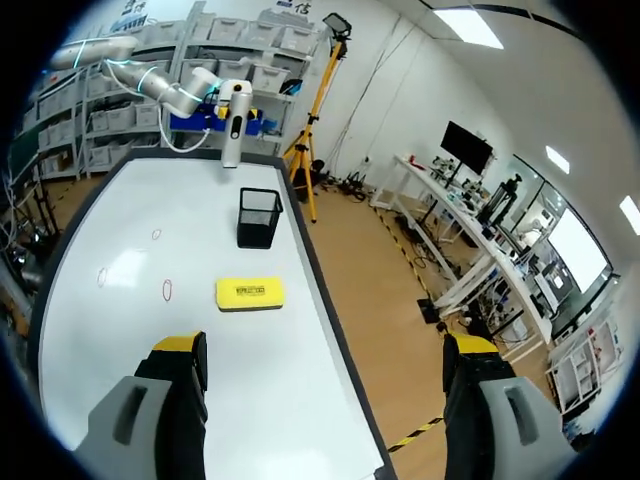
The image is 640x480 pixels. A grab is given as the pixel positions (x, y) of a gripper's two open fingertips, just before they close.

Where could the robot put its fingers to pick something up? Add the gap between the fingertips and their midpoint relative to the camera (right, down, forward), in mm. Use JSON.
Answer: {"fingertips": [[230, 276], [235, 323]], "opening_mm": 88, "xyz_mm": [-150, 86, 308]}

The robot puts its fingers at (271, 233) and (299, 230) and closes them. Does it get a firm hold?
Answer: No

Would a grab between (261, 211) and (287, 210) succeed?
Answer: Yes

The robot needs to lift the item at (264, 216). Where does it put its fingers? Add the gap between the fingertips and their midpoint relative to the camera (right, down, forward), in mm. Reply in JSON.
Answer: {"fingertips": [[235, 219], [281, 218]], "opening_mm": 90, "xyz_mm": [-123, -49, 377]}

